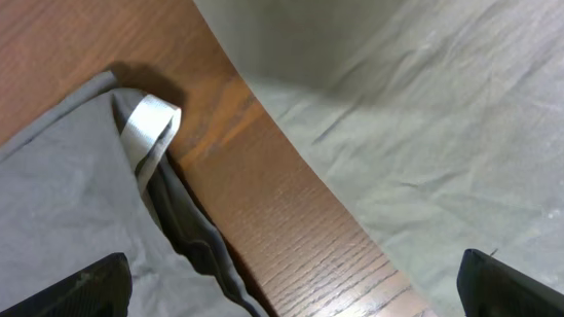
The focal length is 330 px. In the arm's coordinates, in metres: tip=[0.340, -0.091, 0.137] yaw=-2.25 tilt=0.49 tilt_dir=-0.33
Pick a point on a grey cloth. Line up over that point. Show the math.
Grey cloth: pixel (55, 209)
Where the gripper would land: (329, 211)
Error right in the image ≈ -0.228 m
Error up in the image ≈ -0.006 m
Image right, in the arm's axes = (cos(yaw), sin(yaw)) = (cos(-2.25), sin(-2.25)) = (-0.628, -0.778)
Image up, in the arm's axes = (-sin(yaw), cos(yaw)) = (0.778, -0.628)
Move = error right × image right + error up × image up = -0.228 × (-0.628, -0.778) + (-0.006) × (0.778, -0.628) = (0.139, 0.181) m
Goal = tip + move = (0.340, -0.091) + (0.139, 0.181) = (0.479, 0.090) m
Length of the move = √(0.139² + 0.181²) = 0.228 m
Already lined up (within 0.02 m)? 0.228 ≥ 0.02, so no
